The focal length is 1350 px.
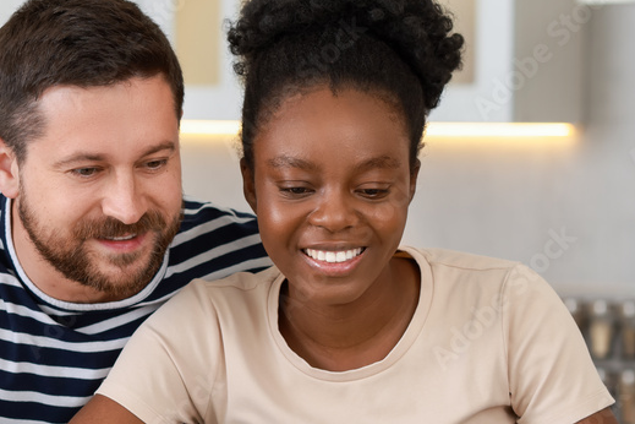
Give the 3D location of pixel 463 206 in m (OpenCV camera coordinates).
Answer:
(0.34, -0.01, 3.21)

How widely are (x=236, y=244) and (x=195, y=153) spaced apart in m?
1.78

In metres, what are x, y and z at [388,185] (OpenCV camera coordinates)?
(0.07, -0.02, 1.30)

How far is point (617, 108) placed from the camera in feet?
10.2

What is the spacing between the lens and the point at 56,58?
1406 millimetres

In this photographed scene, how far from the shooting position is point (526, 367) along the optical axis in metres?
1.31

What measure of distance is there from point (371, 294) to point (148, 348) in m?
0.23

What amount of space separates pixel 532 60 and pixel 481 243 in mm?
476

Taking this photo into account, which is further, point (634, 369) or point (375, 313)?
point (634, 369)

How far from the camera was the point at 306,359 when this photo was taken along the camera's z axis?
53.4 inches

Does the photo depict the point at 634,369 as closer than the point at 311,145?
No

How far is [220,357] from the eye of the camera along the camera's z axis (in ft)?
4.42

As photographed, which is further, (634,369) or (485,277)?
(634,369)

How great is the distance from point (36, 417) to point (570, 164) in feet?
6.21

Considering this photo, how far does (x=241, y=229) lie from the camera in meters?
1.65

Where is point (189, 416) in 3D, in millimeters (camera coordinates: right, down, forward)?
(-129, 205, 1353)

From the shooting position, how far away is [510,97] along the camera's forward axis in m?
2.85

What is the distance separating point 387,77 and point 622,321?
1.86 m

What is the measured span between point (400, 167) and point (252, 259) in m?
0.36

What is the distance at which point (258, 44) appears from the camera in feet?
4.53

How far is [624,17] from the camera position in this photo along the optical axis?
3.13 metres
